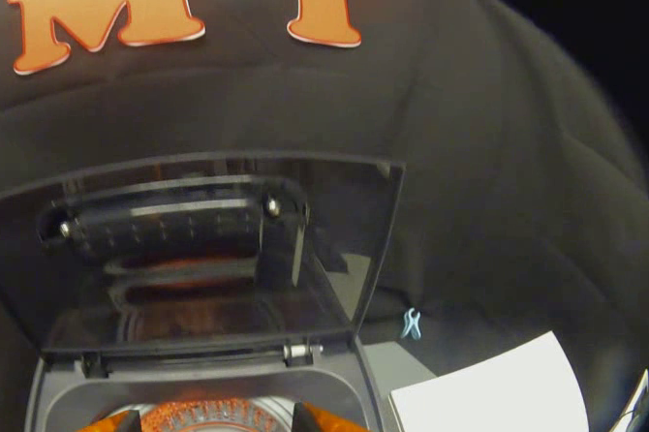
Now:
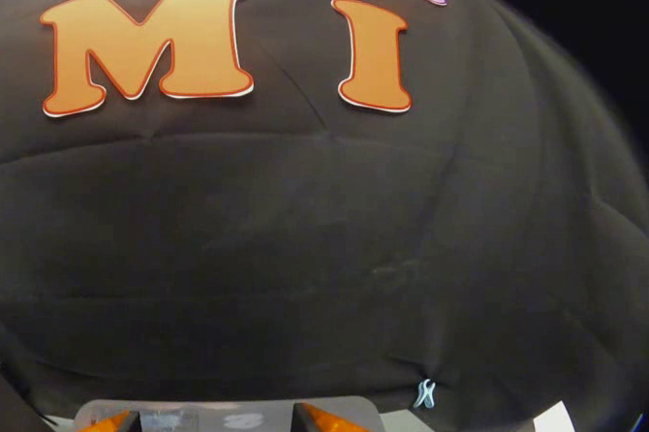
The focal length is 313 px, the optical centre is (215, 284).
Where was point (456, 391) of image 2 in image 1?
[442, 321]
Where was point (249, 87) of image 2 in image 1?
[201, 30]
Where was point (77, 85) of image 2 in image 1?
[44, 46]
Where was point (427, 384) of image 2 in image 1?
[412, 313]
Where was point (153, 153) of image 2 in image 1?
[116, 93]
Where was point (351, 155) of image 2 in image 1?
[304, 83]
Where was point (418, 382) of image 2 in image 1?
[403, 311]
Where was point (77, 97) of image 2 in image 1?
[44, 55]
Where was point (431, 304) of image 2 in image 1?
[404, 229]
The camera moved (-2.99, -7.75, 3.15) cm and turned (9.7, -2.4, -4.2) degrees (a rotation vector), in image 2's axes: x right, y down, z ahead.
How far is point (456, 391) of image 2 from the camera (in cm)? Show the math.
Same point in image 1: (442, 321)
Lens distortion: too large to triangulate
Estimated depth ~ 85.7 cm
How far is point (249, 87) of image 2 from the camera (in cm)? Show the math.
Same point in image 1: (201, 30)
Lens distortion: too large to triangulate
Estimated depth ~ 42.8 cm
